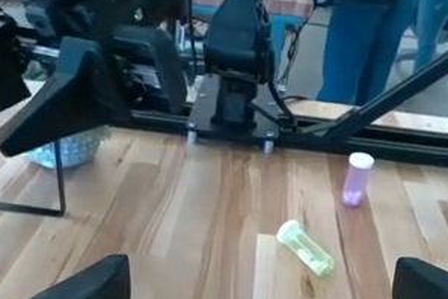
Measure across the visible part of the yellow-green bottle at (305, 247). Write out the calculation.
Actual span ≈ 6.6 cm
Endpoints: (283, 225), (330, 272)
Span in the image = √((330 - 283)² + (272 - 225)²) = 66 px
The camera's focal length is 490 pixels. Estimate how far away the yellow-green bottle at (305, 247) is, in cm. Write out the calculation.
Distance from the camera = focal length · actual span / span in the image = 490 · 6.6 / 66 = 49.0 cm
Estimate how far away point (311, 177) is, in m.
0.628
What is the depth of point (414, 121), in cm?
78.4
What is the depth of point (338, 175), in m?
0.638
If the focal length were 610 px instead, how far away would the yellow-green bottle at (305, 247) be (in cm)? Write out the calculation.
Distance from the camera = focal length · actual span / span in the image = 610 · 6.6 / 66 = 61.0 cm
